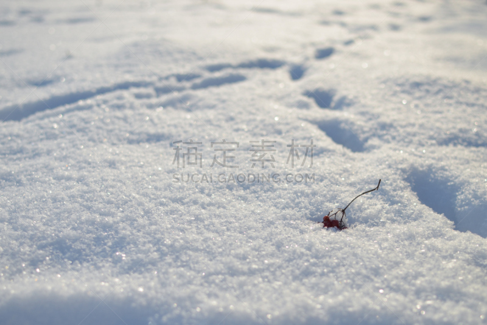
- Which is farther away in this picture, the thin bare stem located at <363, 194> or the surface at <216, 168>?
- The surface at <216, 168>.
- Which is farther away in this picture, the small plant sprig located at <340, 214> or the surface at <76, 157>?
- The surface at <76, 157>.
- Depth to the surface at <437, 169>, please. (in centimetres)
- 45.2 centimetres.
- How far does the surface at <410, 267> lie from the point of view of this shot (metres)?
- 0.335 metres.
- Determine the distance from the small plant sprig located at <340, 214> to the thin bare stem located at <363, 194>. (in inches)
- 1.5 inches.
